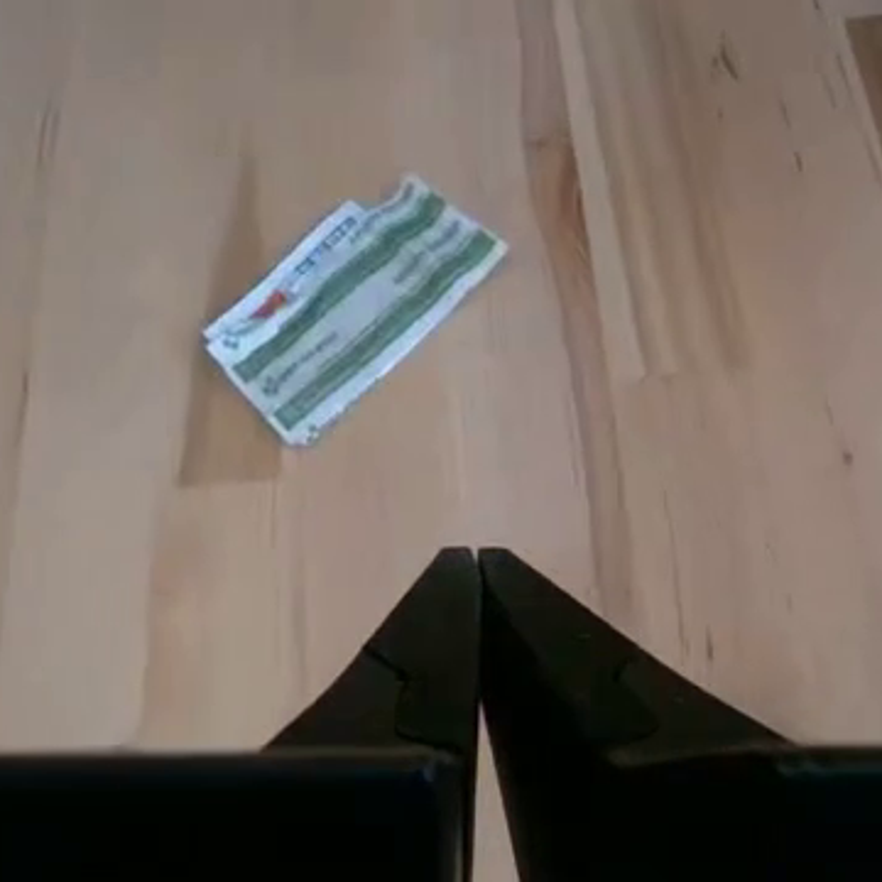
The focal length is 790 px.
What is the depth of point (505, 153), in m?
0.25
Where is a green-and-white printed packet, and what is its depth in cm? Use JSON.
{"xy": [390, 260], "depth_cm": 24.0}
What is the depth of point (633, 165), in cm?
24.4
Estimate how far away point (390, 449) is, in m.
0.23
